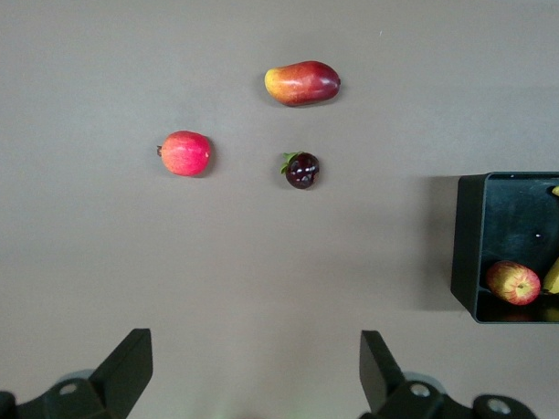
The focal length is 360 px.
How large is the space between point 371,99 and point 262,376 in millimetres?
559

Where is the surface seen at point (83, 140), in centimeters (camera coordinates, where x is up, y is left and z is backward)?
(12.5, 35.3, -63.4)

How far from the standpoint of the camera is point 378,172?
0.63 metres

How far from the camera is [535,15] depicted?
595 mm

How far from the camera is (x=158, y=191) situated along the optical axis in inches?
25.31

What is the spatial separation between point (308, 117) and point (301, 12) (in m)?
0.17

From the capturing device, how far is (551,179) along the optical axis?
2.063 feet

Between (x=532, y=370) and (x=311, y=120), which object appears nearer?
(x=311, y=120)

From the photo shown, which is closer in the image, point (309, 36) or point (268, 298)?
point (309, 36)

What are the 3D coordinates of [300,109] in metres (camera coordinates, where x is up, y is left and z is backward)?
(0.175, -0.037, -0.620)

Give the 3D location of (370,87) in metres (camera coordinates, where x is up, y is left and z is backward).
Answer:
(0.212, -0.157, -0.614)

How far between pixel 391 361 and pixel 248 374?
635 mm

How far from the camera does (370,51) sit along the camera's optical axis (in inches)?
23.88

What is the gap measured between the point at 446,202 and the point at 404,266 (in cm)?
13.8

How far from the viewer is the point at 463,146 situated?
0.62m

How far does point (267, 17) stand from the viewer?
1.976 feet

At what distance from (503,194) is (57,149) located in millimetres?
810

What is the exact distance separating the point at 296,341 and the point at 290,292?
3.94 inches

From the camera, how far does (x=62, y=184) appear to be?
645mm

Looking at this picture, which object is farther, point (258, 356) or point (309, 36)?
point (258, 356)

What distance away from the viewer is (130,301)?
26.46 inches
